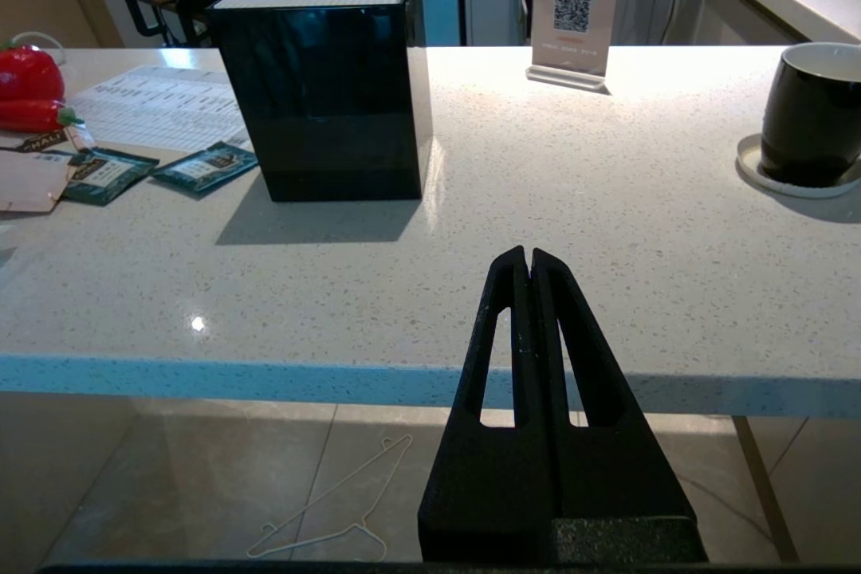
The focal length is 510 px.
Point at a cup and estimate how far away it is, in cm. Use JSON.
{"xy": [830, 111], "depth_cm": 40.0}
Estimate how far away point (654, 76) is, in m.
0.642
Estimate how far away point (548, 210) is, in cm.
44.0
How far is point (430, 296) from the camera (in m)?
0.370
